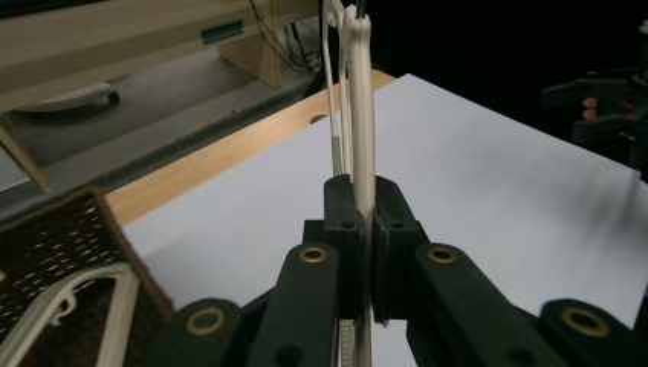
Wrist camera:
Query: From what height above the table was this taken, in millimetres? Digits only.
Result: 343
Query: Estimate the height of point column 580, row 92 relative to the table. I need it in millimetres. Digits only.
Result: 145
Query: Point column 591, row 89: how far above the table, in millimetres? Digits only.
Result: 152
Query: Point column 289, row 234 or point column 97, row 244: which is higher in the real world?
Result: point column 97, row 244
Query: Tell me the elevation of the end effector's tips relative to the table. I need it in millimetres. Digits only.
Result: 258
